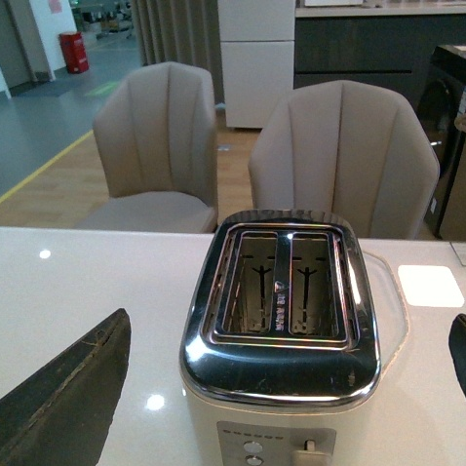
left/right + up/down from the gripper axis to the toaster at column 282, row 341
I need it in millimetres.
Right by 10 mm / down by 145 mm
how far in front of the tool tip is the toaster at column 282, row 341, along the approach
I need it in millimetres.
About 139 mm
